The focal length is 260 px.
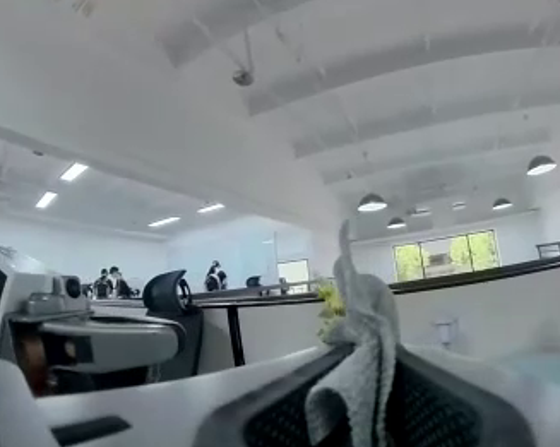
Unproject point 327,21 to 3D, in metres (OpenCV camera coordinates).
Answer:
(0.359, -2.165, 2.329)

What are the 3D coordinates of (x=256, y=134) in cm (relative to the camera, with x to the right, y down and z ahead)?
(-43.7, -144.0, 425.2)

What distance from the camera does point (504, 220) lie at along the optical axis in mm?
4201

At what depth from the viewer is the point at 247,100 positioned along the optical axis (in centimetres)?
360.1

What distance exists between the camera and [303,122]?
4025mm

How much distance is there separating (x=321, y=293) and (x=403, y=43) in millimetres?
3251

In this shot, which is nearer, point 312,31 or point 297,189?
point 312,31

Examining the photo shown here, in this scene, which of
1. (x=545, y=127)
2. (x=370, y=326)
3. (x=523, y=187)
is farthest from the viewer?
(x=523, y=187)

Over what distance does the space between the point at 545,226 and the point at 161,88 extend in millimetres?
7337

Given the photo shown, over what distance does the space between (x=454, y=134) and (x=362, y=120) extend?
184.0 centimetres

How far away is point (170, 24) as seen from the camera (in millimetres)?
2336

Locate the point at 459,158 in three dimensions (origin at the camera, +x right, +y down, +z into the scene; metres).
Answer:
(3.482, -1.329, 4.157)

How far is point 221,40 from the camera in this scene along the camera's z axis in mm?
2472

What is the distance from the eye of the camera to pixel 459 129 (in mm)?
3654

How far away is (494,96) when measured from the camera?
288.8cm

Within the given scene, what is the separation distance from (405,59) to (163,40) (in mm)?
2836

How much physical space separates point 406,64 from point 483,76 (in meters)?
1.300

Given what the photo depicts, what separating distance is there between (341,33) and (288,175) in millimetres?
2772

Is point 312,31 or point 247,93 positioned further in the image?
point 247,93

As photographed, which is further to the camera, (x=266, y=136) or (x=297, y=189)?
(x=297, y=189)

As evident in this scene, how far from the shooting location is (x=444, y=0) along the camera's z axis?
1780 millimetres

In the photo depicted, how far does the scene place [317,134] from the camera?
4.363m

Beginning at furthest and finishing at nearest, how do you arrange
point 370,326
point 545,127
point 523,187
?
point 523,187, point 545,127, point 370,326
